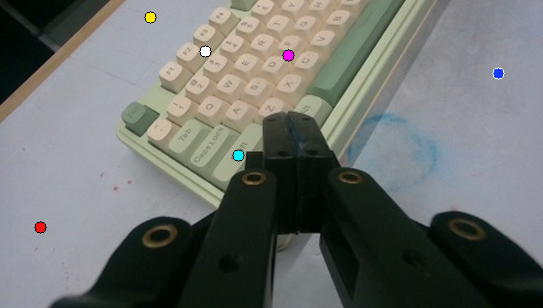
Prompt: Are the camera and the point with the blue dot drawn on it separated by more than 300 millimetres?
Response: No

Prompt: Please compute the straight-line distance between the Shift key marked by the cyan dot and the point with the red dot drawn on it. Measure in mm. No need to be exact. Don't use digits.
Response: One hundred eighty-two millimetres

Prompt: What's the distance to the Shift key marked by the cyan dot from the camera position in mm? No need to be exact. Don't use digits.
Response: One hundred forty-six millimetres

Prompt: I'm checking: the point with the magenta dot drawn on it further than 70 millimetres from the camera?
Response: Yes

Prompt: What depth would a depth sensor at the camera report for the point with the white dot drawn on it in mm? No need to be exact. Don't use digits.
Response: One hundred ninety-eight millimetres

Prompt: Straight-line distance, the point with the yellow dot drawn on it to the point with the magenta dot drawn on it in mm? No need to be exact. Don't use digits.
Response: Two hundred thirty-seven millimetres

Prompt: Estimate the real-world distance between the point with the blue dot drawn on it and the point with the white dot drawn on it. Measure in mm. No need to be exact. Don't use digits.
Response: One hundred eighty-three millimetres

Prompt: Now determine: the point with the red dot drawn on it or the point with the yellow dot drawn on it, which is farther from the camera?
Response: The point with the yellow dot drawn on it

